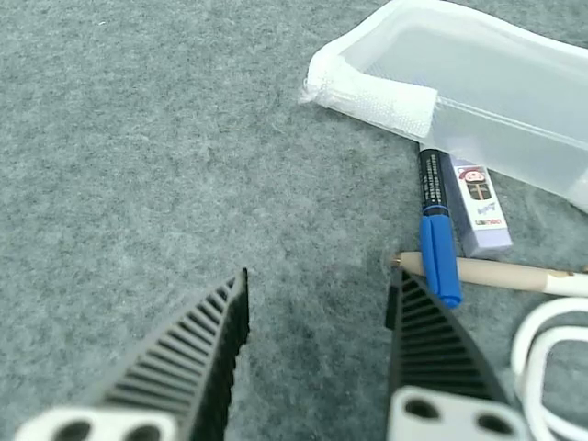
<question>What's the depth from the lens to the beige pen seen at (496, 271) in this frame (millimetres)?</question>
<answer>169 mm</answer>
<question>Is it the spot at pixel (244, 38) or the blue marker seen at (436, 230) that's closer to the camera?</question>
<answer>the blue marker seen at (436, 230)</answer>
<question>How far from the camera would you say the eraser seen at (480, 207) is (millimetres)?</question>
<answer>183 mm</answer>
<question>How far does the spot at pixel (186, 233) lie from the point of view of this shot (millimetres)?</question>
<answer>197 mm</answer>
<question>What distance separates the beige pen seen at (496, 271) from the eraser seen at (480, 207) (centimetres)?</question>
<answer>3.0 cm</answer>
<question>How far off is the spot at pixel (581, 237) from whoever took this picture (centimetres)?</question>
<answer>17.7 cm</answer>
